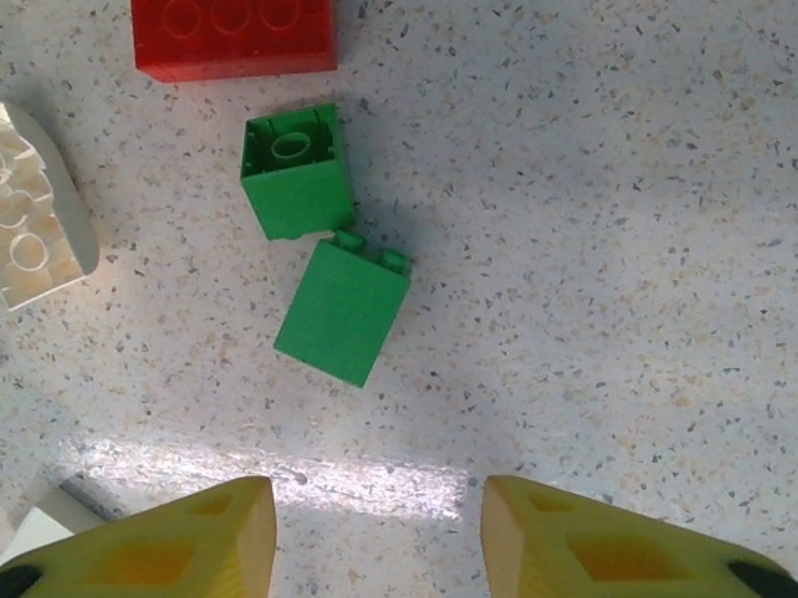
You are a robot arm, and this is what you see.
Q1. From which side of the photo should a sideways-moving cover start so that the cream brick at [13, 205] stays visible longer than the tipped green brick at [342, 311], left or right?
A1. right

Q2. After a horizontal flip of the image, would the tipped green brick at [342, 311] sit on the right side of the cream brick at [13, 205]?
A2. no

